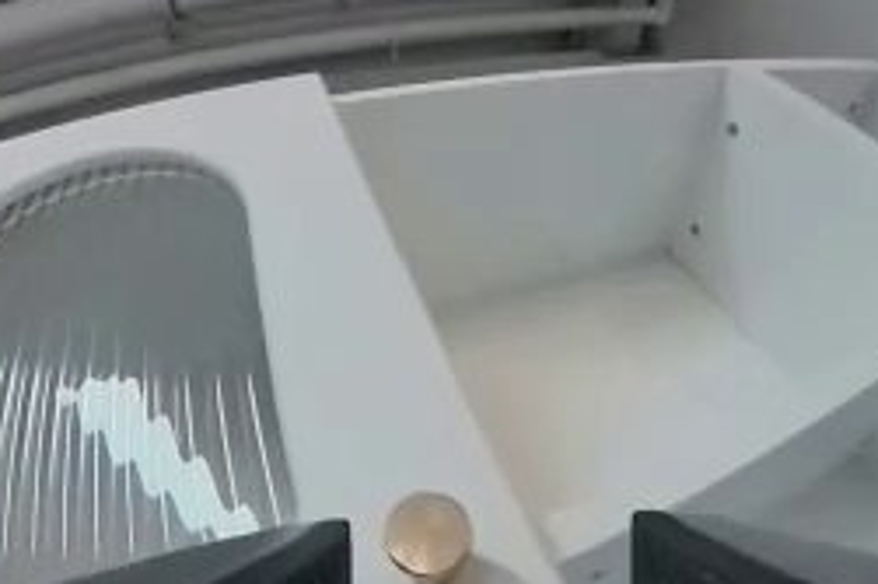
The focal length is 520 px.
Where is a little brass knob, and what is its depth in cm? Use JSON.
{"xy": [425, 543], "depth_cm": 11.4}
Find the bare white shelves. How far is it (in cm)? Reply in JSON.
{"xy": [617, 347], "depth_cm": 52.5}
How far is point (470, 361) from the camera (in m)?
0.500
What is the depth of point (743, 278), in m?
0.540
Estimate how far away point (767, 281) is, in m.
0.510
